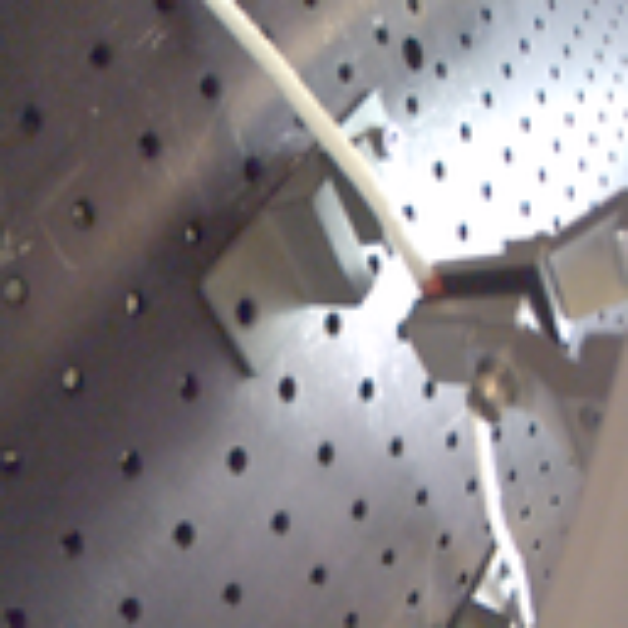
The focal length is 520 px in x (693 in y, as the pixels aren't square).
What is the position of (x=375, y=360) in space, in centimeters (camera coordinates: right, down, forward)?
(2.1, 1.2, 19.5)

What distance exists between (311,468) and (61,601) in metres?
0.091

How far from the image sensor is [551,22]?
0.904ft

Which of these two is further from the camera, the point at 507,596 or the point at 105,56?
the point at 507,596

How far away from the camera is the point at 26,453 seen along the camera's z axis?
0.123 meters

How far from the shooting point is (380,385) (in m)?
0.197

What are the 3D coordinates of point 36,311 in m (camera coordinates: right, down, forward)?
(-0.076, -0.001, 0.125)

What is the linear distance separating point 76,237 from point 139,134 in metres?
0.029

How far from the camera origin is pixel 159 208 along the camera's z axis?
144 mm

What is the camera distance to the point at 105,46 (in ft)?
0.439

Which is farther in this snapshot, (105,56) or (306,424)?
(306,424)

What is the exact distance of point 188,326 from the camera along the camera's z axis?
15.1cm

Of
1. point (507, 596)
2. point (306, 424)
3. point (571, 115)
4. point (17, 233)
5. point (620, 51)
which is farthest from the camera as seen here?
point (620, 51)

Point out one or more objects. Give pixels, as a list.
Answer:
- cable [301, 100]

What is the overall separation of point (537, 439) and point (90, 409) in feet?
0.763

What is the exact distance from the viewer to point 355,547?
0.192 metres

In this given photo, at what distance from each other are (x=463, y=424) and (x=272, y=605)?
10.8 centimetres

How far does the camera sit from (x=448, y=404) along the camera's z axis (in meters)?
0.221
